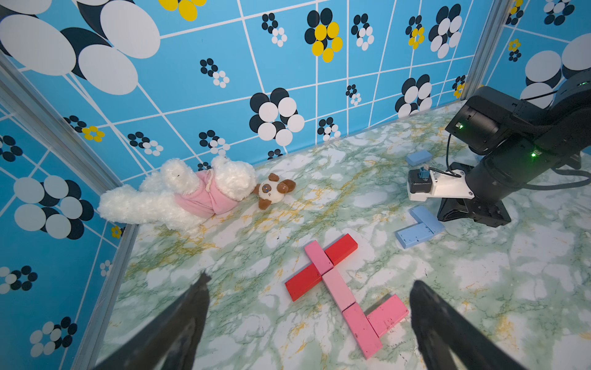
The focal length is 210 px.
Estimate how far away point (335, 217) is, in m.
0.472
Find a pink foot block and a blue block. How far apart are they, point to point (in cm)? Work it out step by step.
Pink foot block: pixel (391, 312), depth: about 32.1 cm
Blue block: pixel (415, 158), depth: about 55.9 cm
Offset across the image: about 29.1 cm
Depth offset = 55.9 - 32.1 = 23.8 cm
Distance = sqrt(offset across the image^2 + depth offset^2) = sqrt(29.1^2 + 23.8^2) = 37.6 cm
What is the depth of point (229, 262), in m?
0.424
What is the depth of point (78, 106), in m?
0.440
